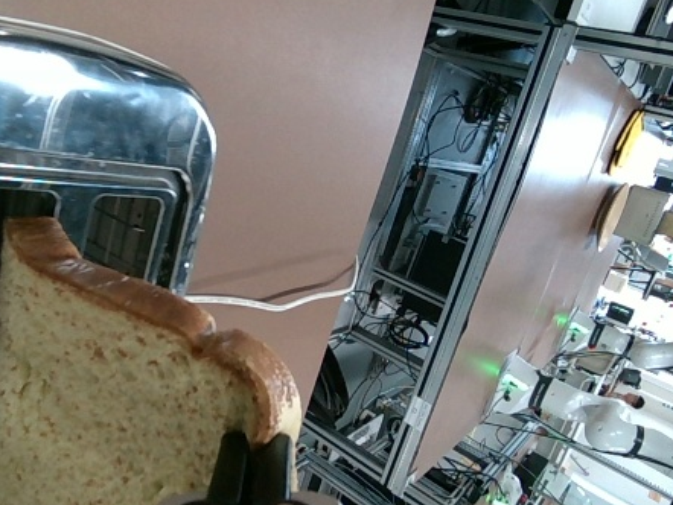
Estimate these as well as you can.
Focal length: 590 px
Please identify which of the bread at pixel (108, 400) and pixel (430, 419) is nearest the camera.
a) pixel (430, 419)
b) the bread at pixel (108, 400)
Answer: b)
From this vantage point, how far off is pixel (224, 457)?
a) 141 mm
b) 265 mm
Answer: a)
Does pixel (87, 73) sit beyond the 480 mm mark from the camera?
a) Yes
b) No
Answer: b)
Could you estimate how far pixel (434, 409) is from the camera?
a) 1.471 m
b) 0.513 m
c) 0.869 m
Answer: a)
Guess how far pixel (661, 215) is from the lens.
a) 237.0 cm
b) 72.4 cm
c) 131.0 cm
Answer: a)
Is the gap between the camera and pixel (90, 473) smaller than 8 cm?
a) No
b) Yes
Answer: a)
